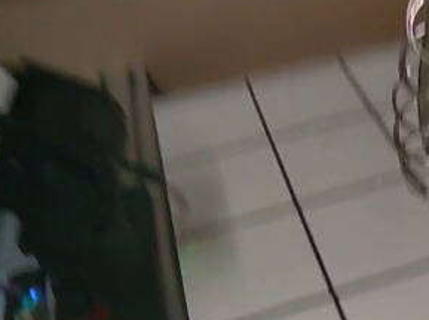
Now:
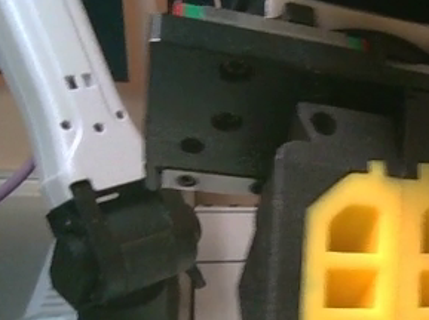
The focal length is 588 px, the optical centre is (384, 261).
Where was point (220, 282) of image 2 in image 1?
[193, 181]
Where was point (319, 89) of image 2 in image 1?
moved
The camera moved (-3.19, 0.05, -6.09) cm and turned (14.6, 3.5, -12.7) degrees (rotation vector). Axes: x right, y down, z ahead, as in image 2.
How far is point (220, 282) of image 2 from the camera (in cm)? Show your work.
In image 1: (193, 181)
Lens distortion: small
Corrected for the turn = (193, 181) rotated by (-14.6, -3.5, 12.7) degrees = (161, 286)
Parallax in x = 161 - 220 = -59 px
Pixels from centre = 161 - 384 = -223 px
Depth = (focal length * move right - pixels from centre * move ahead) / parallax = (588 * (-3.19) - (-223) * (-6.09)) / (-59) = (-1875.72 - 1358.07) / (-59) = -3233.79 / (-59) = 54.8 cm
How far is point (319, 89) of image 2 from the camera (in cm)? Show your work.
In image 1: it moved, so can't triangulate
Depth by eye ≈ 12.3 cm
